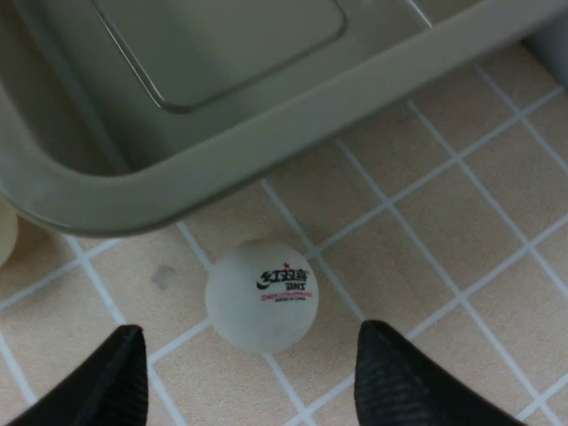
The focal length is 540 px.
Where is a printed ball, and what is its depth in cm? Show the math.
Position in the image: (262, 289)
Opposite edges: (205, 297), (318, 297)
Size in the image = 318 - 205 = 113 px
True size ≈ 3.9 cm
Depth = focal length · true size / size in the image = 540 · 3.9 / 113 = 18.6 cm
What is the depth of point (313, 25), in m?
0.253
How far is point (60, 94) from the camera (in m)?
0.227
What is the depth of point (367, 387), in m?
0.110
